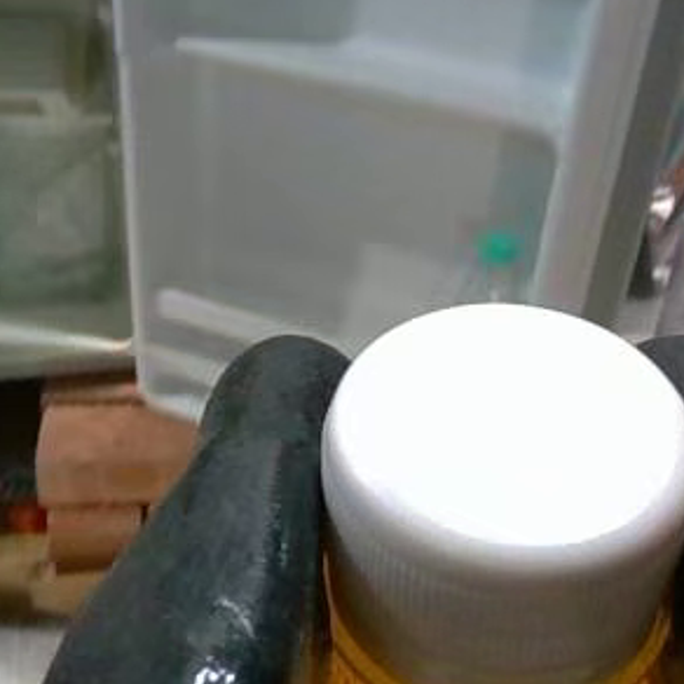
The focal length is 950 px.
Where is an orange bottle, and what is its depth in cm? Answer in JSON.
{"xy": [514, 455], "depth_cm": 6.9}
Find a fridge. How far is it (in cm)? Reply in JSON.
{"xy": [50, 85], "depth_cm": 91.8}
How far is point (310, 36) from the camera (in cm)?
70.2
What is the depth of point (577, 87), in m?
0.623
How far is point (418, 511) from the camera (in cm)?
6.5
